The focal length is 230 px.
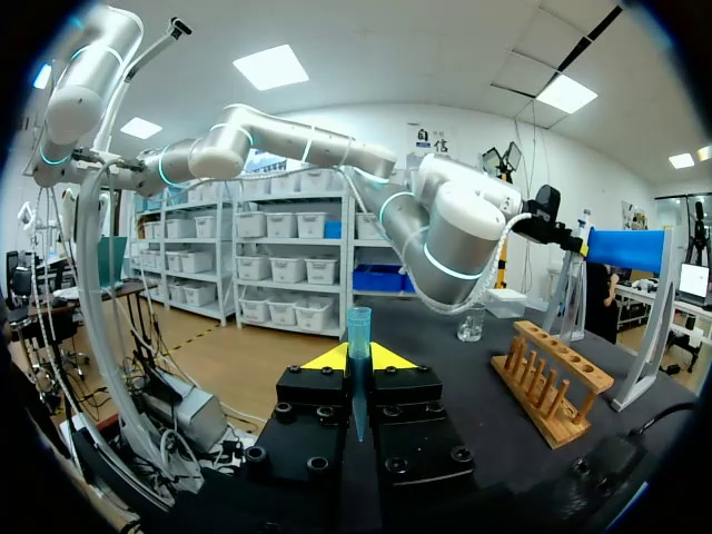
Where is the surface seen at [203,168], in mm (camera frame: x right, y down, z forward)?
(-365, -212, 424)

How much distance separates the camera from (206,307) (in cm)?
236.1

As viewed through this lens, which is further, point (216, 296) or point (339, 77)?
point (216, 296)

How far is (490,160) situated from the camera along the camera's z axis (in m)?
1.838

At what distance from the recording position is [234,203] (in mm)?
2123

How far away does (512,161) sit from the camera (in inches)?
60.49

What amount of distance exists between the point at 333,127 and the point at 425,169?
254.0 cm

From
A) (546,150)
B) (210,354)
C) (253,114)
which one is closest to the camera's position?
(253,114)

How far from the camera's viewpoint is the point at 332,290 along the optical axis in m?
2.056

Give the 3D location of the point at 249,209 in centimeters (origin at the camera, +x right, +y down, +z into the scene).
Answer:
(-130.2, -59.0, 250.1)

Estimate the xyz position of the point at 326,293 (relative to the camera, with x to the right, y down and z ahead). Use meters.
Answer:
(-0.349, 0.338, 2.368)

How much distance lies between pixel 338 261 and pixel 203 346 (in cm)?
153.2

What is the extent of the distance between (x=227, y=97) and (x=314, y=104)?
111.0 centimetres

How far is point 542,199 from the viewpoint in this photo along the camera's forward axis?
0.333 metres

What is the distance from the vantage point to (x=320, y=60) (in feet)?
5.185

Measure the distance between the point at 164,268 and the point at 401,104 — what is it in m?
3.667

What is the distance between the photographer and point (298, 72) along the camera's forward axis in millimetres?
1692

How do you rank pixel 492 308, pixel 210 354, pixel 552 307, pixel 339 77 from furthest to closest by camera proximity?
pixel 339 77, pixel 210 354, pixel 492 308, pixel 552 307

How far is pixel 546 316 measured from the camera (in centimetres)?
40.3

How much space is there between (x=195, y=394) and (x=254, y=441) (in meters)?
0.315

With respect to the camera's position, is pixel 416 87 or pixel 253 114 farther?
pixel 416 87

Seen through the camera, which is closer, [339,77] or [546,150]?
[339,77]

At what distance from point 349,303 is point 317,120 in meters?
2.145
